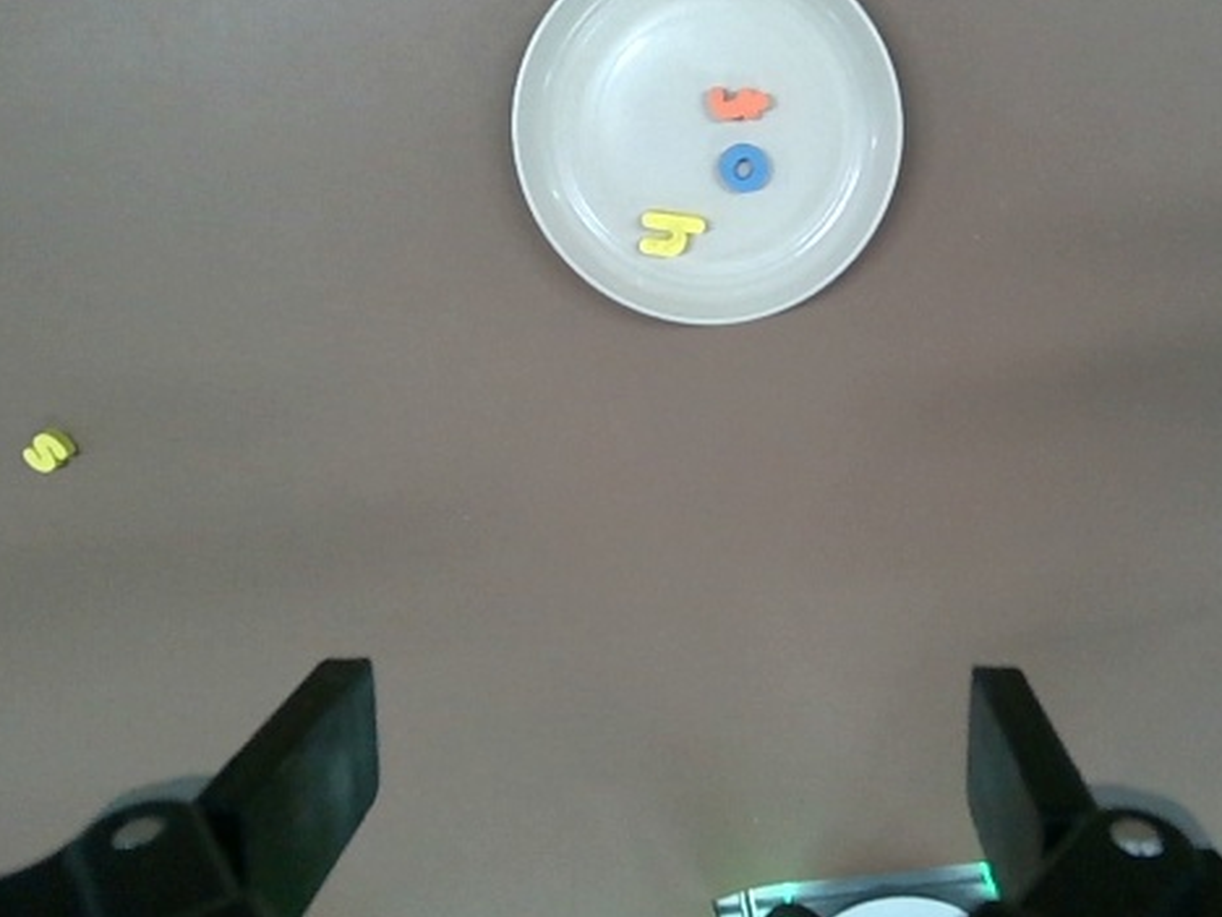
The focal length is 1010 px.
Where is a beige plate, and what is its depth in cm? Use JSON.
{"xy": [599, 84], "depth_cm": 52.5}
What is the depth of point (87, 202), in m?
0.55
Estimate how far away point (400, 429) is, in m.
0.58
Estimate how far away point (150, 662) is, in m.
0.63
